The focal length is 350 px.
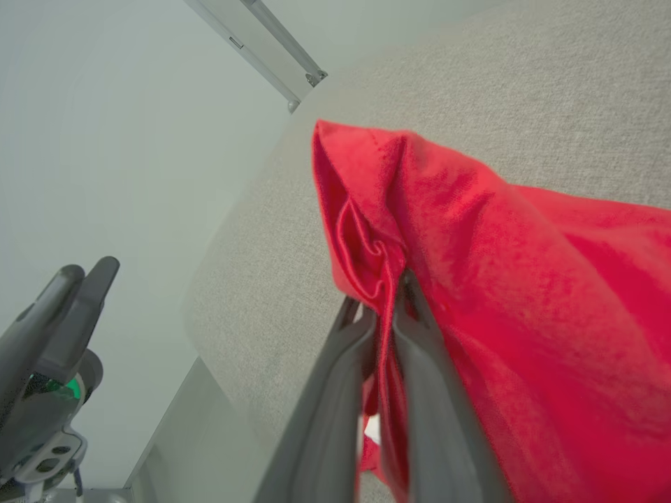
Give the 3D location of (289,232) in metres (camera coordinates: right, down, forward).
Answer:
(-0.041, -0.017, 0.316)

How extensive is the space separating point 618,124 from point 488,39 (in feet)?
0.46

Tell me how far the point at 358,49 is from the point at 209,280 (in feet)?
2.32

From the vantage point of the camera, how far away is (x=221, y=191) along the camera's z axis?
0.90 meters

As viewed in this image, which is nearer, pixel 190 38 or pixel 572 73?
pixel 572 73

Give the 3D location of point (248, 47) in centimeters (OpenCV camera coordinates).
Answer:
(-21.8, -51.6, 87.6)

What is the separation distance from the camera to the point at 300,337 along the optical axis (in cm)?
24.6

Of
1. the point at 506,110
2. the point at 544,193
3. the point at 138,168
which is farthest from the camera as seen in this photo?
the point at 138,168

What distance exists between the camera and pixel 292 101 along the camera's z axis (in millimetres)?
947

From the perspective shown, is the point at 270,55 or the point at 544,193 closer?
the point at 544,193

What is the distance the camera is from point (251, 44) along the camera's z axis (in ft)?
2.89

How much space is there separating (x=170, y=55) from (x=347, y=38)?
16.02 inches

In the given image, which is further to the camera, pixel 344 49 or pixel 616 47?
pixel 344 49

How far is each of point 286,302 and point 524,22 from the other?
272 millimetres

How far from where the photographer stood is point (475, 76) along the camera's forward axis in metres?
0.23

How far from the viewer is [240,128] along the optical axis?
899 mm

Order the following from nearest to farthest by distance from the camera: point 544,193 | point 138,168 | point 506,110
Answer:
1. point 544,193
2. point 506,110
3. point 138,168

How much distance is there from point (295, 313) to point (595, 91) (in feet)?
0.76

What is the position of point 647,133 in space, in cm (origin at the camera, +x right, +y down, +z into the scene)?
(13.6, -5.2, 13.2)

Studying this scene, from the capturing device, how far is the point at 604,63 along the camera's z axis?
0.16 m

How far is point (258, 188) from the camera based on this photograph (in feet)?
1.39

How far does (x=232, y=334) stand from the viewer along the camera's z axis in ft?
1.03
